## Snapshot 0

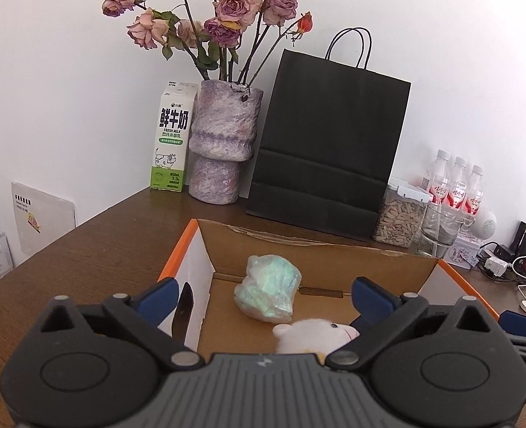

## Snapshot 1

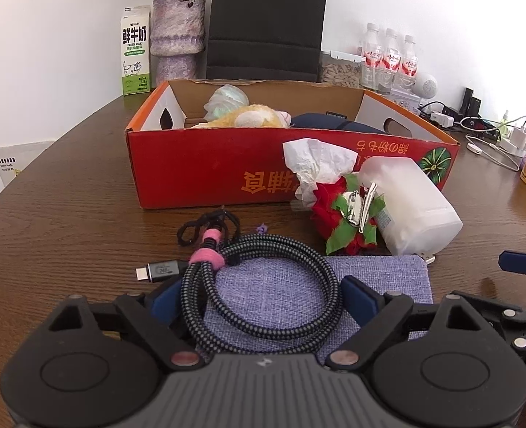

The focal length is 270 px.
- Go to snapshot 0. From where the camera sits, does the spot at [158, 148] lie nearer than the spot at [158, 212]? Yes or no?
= No.
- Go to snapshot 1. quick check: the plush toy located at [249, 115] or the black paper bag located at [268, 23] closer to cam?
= plush toy
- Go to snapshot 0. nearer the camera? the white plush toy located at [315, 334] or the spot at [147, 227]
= white plush toy located at [315, 334]
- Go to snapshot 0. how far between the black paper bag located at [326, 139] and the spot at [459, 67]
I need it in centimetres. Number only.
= 43.3
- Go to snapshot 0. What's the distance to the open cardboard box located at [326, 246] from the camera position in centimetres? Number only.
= 30.4
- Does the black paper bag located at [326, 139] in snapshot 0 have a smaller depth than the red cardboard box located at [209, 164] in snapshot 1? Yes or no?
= No.
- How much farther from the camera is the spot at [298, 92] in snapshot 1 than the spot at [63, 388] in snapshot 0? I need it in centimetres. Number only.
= 35.9
